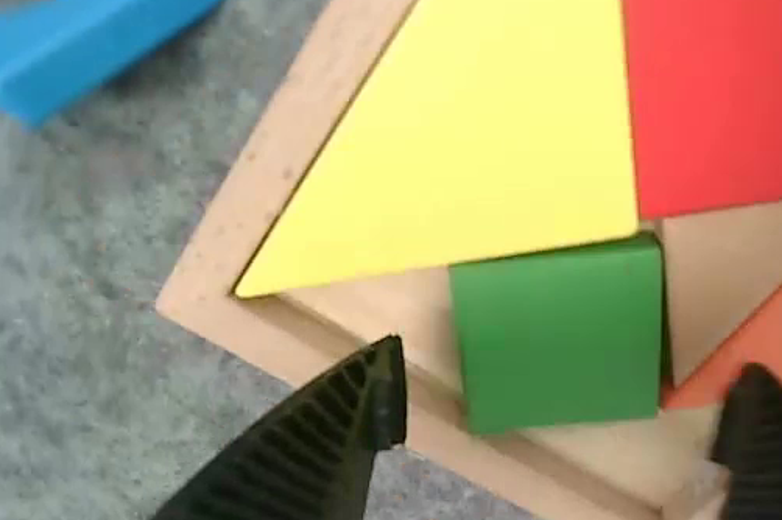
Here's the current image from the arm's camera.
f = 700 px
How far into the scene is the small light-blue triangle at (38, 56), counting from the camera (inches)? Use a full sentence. The estimated depth of the small light-blue triangle at (38, 56) from the camera is 4.2 in.
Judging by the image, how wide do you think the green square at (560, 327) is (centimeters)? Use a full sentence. The width across the green square at (560, 327) works out to 4.0 cm.
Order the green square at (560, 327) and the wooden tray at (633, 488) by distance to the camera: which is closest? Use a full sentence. Of the green square at (560, 327) and the wooden tray at (633, 488), the camera is closer to the green square.
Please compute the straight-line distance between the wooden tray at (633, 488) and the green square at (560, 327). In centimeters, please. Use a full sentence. The straight-line distance between the wooden tray at (633, 488) and the green square at (560, 327) is 5.3 cm.
